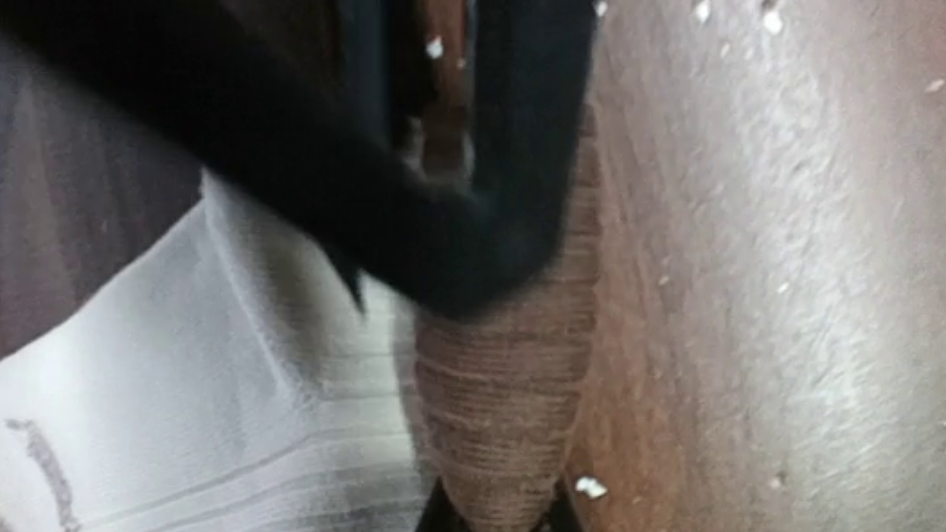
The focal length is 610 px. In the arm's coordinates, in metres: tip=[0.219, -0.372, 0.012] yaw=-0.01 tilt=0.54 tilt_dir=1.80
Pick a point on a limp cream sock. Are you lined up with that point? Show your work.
Limp cream sock: pixel (204, 434)
Spot straight below the gripper: (500, 491)
Gap right in the picture ≈ -0.059 m
Gap up in the picture ≈ 0.003 m
Picture right, in the arm's axes = (cos(yaw), sin(yaw)) = (cos(-0.01), sin(-0.01)) = (1.000, -0.010)
Picture up, in the arm's axes = (-sin(yaw), cos(yaw)) = (0.010, 1.000)
Move = gap right × picture right + gap up × picture up = -0.059 × (1.000, -0.010) + 0.003 × (0.010, 1.000) = (-0.059, 0.004) m
Goal = tip + move = (0.219, -0.372) + (-0.059, 0.004) = (0.160, -0.368) m
Distance to move = √((-0.059)² + 0.004²) = 0.059 m
Lined up (within 0.02 m)? 0.059 ≥ 0.02, so no
